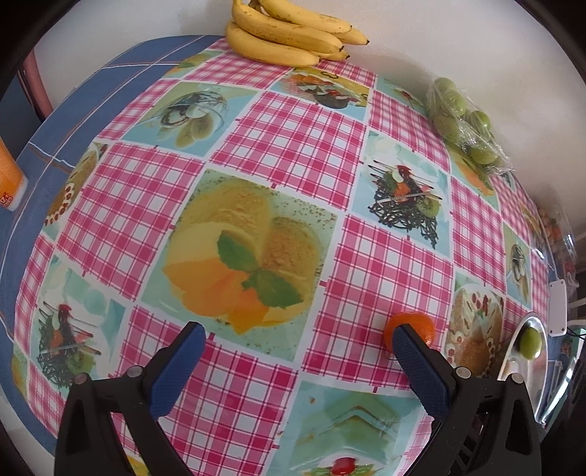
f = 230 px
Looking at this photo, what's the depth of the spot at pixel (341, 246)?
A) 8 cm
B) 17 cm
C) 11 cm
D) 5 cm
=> B)
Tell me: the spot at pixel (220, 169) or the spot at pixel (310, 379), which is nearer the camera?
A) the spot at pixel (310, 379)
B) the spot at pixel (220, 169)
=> A)
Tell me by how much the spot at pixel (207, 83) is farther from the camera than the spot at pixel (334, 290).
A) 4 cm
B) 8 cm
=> A)
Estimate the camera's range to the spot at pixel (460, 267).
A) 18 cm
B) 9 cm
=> A)
